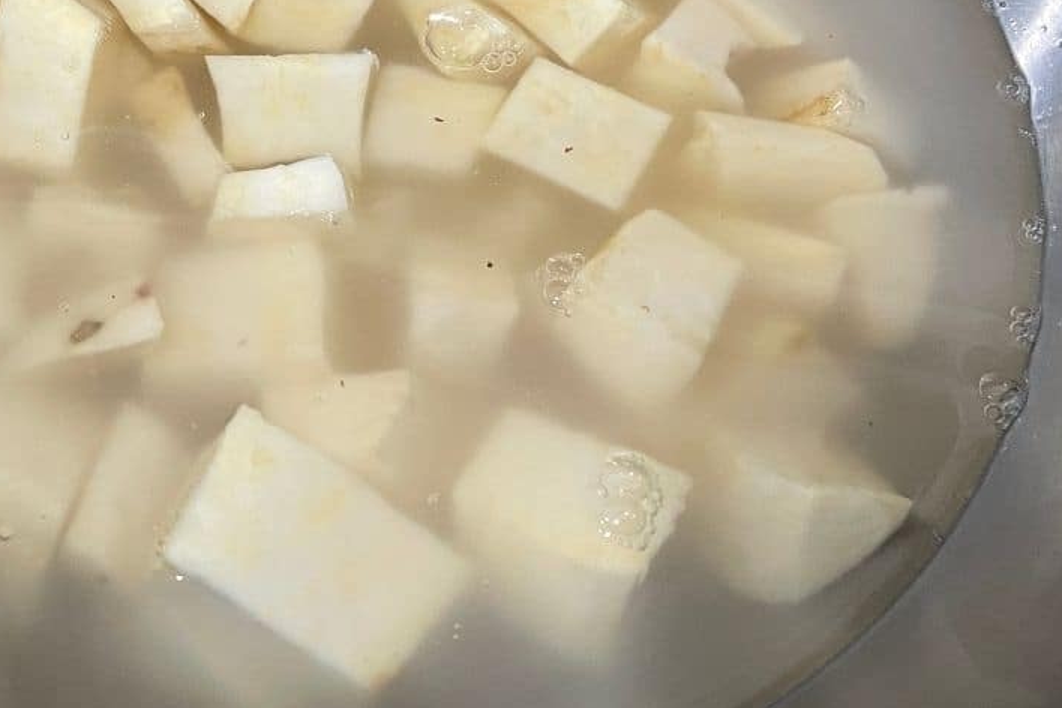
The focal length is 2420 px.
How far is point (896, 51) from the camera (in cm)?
42.1
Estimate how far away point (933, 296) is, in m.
0.393
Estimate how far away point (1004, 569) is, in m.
0.359
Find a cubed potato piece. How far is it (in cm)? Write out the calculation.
Position in the image: (312, 554)
Edge pixels: (201, 474), (428, 633)
Apparent span = sqrt((428 - 201)^2 + (633 - 474)^2) = 277 px
Physical span: about 4.0 cm
Distance from the camera = focal length * physical span / apparent span = 2420 * 4.0 / 277 = 34.9 cm
